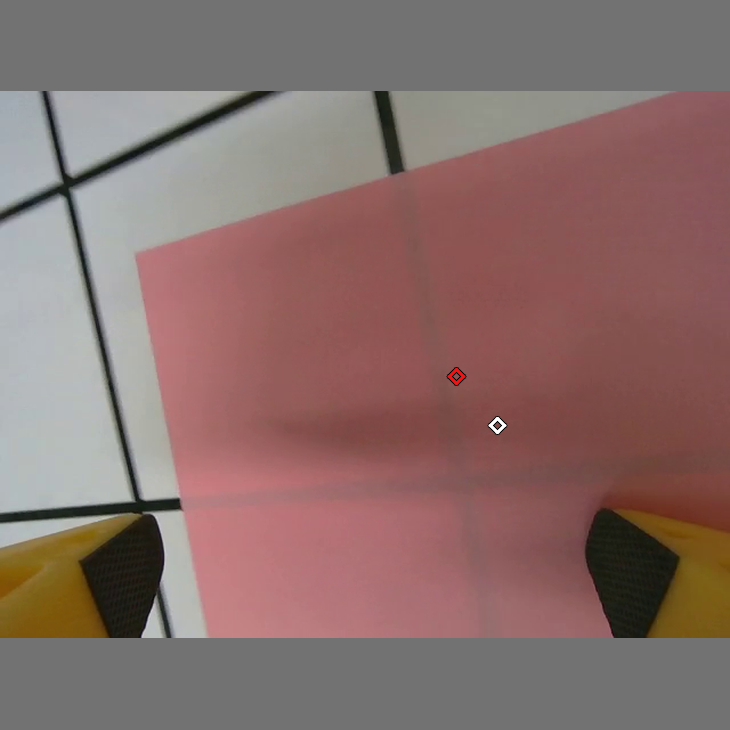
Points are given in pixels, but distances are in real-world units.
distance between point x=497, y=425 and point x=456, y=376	14 millimeters
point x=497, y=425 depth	98 millimeters
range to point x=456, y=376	100 millimeters
